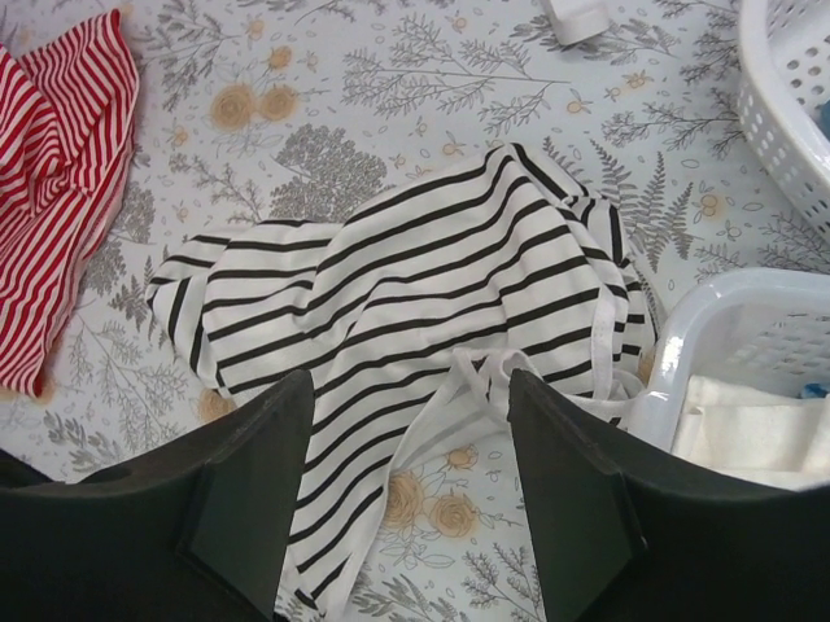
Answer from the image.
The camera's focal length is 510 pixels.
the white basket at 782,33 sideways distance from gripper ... right 22 cm
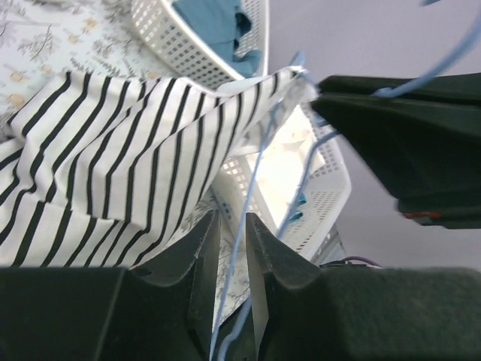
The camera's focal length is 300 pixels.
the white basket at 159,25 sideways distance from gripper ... left 10 cm
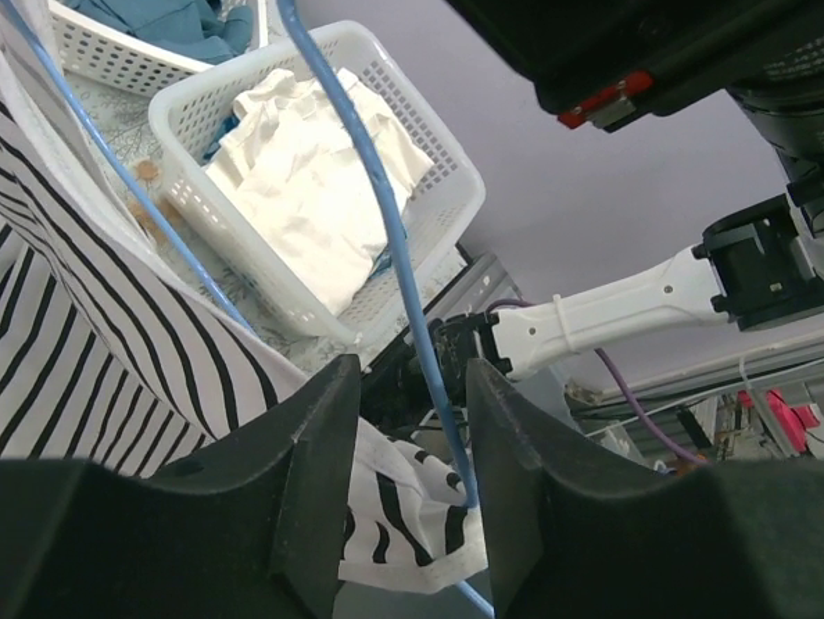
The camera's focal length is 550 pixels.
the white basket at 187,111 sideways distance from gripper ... left 19 cm
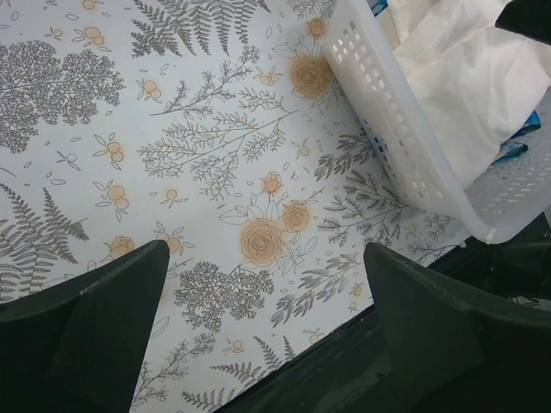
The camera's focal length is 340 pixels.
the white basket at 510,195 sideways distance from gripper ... right 22 cm
